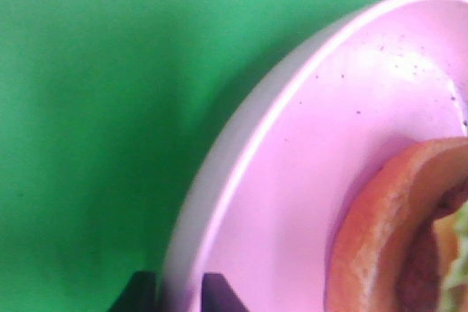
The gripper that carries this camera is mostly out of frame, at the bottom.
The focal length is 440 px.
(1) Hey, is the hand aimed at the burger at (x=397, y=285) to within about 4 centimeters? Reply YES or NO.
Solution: NO.
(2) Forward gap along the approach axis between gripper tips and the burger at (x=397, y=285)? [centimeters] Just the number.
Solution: 2.0
